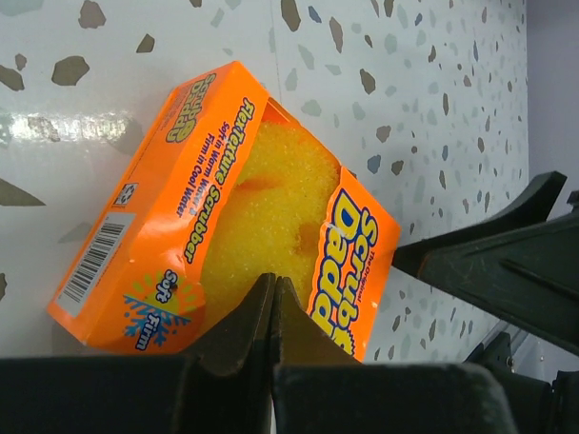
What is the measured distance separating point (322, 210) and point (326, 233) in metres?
0.010

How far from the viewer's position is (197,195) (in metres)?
0.119

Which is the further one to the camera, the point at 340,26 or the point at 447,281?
the point at 340,26

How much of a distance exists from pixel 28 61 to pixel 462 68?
0.373 metres

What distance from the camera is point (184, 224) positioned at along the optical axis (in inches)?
4.56

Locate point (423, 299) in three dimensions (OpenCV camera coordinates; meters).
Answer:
(0.118, 0.072, 0.322)

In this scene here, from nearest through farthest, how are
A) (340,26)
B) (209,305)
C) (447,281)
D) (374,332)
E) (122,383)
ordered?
(122,383) → (209,305) → (447,281) → (340,26) → (374,332)

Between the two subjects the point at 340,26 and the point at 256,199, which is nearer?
the point at 256,199

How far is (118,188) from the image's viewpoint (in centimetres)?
13.9

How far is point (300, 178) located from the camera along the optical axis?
15.4 centimetres

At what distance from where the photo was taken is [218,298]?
0.127 metres

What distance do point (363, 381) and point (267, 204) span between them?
0.370ft

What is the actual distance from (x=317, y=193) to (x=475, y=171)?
312 mm

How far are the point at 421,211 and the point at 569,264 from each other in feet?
0.522

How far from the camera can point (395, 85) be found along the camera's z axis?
0.283 metres

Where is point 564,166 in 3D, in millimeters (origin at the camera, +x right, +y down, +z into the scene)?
(414, -77, 547)

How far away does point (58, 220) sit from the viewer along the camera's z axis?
13.0 cm

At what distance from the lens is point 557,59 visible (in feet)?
1.758

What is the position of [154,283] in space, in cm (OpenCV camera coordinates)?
(-4.0, 2.0, 11.0)

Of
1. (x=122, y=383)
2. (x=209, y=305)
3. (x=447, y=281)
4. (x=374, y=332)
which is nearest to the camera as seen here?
(x=122, y=383)

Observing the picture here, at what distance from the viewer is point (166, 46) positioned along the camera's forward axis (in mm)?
156

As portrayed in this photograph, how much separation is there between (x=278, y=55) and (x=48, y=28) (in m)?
0.107

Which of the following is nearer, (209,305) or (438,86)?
(209,305)
